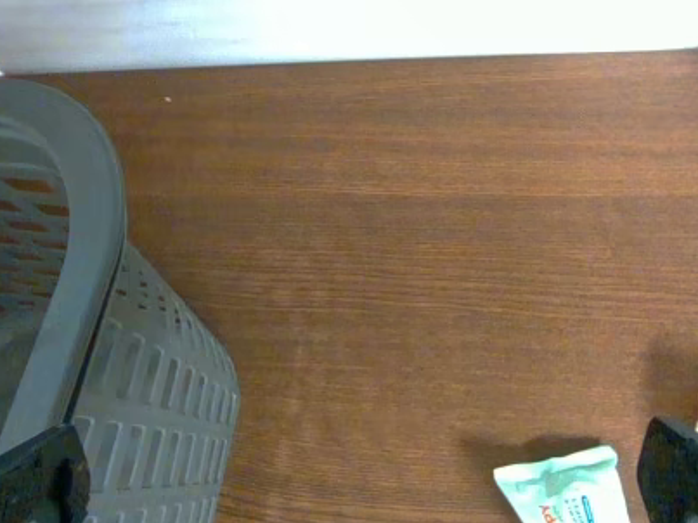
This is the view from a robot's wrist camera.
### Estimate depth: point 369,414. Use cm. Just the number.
42.9

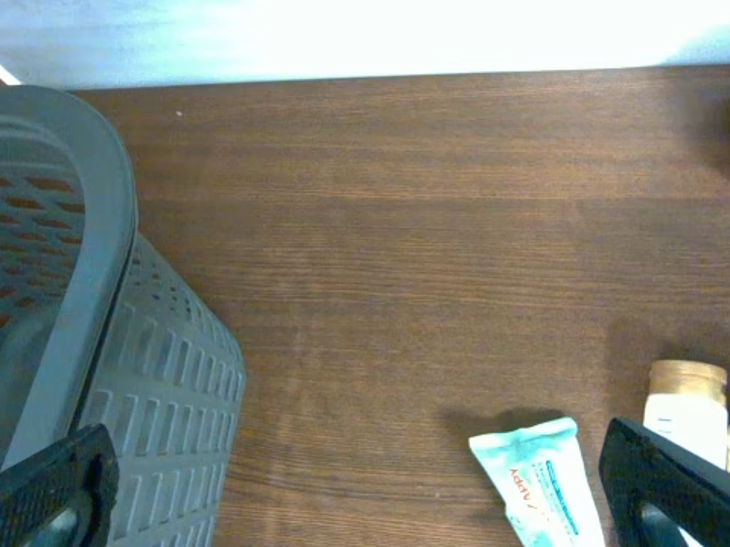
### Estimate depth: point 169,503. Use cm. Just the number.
29.4

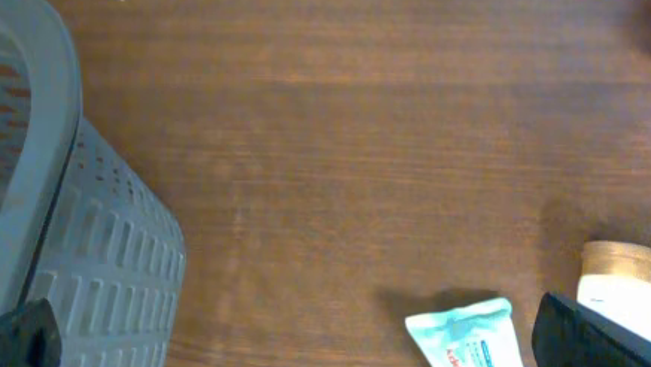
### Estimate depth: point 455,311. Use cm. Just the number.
39.6

